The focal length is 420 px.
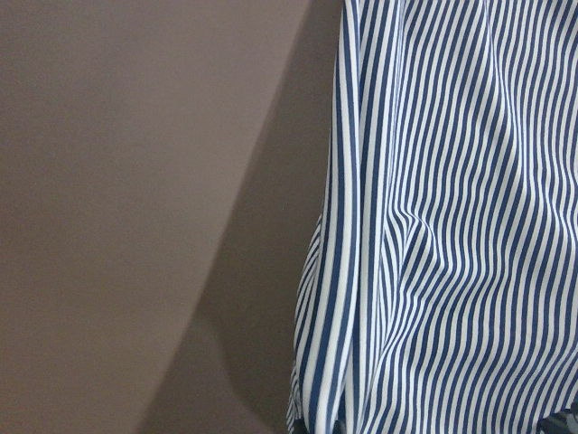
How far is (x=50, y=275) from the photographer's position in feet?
0.727

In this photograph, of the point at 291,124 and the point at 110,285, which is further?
the point at 291,124

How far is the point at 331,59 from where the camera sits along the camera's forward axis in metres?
0.270

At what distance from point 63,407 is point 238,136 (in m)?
0.173

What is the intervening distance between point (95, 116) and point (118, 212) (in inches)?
2.23

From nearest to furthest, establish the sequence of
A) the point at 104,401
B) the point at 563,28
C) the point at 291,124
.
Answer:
the point at 104,401, the point at 291,124, the point at 563,28

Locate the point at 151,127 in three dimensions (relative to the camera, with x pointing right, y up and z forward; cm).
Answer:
(-8.0, 5.3, 24.2)

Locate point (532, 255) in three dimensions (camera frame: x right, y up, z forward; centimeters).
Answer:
(14.6, -2.2, 25.2)

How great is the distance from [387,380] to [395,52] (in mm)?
183

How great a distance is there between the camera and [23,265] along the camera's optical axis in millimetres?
220

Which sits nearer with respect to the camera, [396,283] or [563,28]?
[396,283]

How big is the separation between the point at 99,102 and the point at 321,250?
0.160m

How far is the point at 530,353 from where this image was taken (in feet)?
0.785

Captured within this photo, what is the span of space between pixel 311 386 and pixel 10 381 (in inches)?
6.50

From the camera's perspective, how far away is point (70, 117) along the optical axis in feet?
0.770

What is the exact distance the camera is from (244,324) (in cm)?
23.6

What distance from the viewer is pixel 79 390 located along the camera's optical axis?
21.7 cm

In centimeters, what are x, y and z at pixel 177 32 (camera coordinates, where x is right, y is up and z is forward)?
(-6.7, 11.3, 25.3)

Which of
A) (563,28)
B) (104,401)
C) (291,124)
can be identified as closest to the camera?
(104,401)

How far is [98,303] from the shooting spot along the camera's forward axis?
0.224 meters

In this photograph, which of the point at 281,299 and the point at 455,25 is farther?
the point at 455,25

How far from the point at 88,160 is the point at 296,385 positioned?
6.66 inches

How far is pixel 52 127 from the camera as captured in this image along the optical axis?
23.2 centimetres
